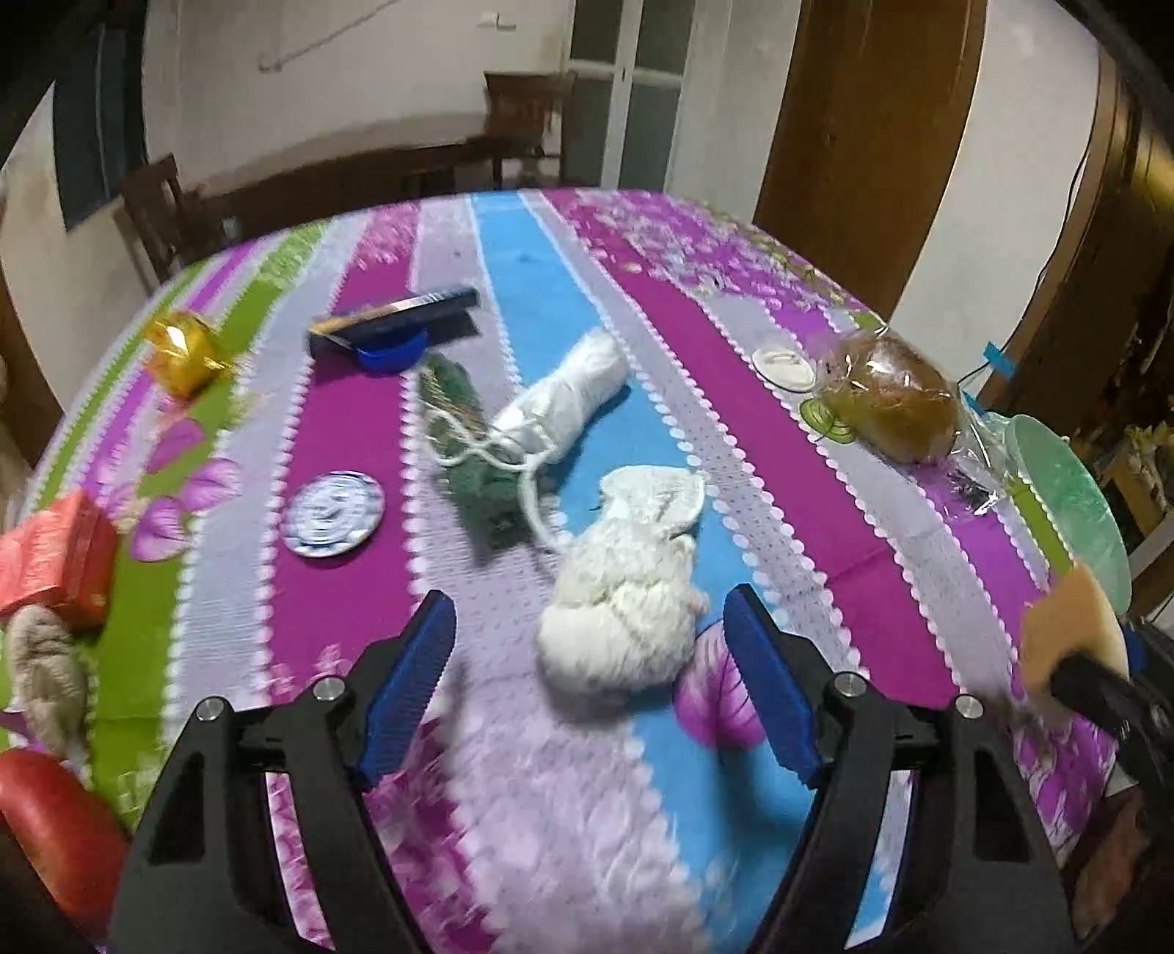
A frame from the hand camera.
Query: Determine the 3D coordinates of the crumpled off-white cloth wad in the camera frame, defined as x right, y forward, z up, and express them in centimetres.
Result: (0.9, 11.9, -3.2)
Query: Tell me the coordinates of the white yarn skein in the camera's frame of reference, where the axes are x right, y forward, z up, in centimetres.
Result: (-1.1, 18.0, 3.3)
